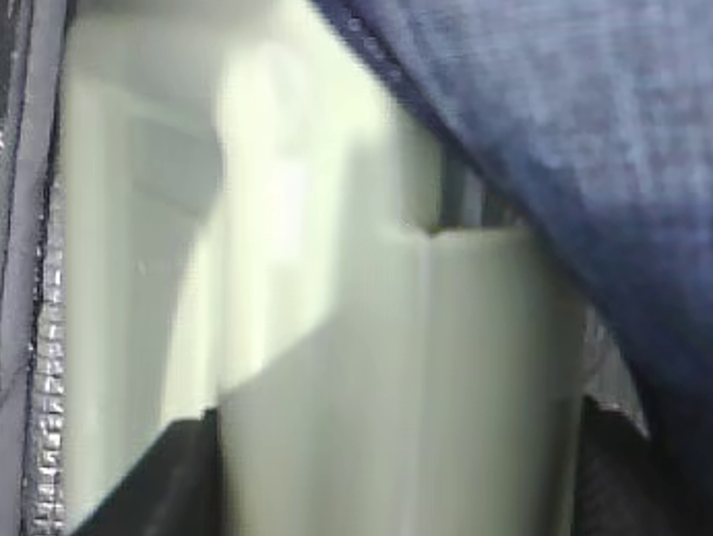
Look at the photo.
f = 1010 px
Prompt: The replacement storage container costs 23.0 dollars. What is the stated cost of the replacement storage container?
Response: The replacement storage container costs 23.0 dollars.

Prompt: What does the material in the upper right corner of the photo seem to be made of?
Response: Woven fabric, possibly denim.

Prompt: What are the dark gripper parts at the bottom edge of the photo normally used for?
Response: Grasping and holding objects.

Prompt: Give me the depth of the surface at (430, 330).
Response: 93 mm

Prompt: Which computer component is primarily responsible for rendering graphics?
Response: The graphics processing unit (GPU).

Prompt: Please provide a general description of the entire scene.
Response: The photo is a blurry close-up of pale, smooth surfaces crossed by bright light and shadow. Blue woven material covers the upper right, and dark parts are visible near the lower edge. A strip of shiny, textured material runs along the left side.

